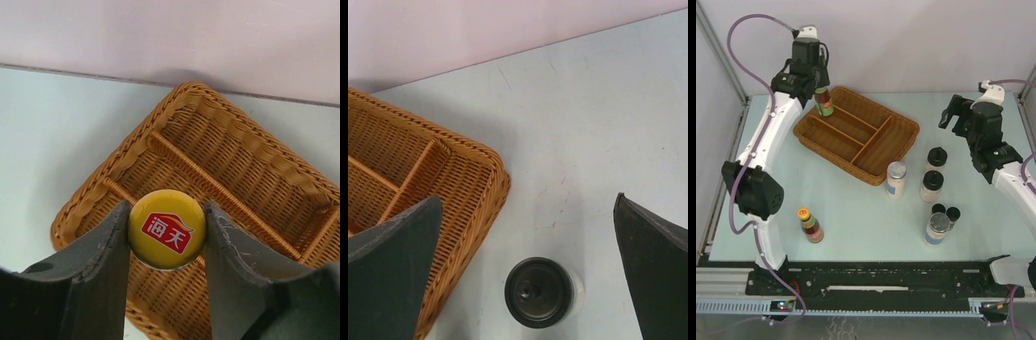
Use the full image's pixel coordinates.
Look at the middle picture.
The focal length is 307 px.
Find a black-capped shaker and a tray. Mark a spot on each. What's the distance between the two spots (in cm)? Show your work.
Black-capped shaker: at (539, 291), depth ≈ 27.1 cm
Tray: at (460, 213), depth ≈ 44.1 cm
Offset across the image ≈ 11.7 cm
Depth offset = 44.1 - 27.1 = 17.0 cm
Straight-line distance = √(offset across the image² + depth offset²) = √(11.7² + 17.0²) = 20.6 cm
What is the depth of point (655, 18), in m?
0.484
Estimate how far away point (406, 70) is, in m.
0.561
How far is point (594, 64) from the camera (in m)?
0.481
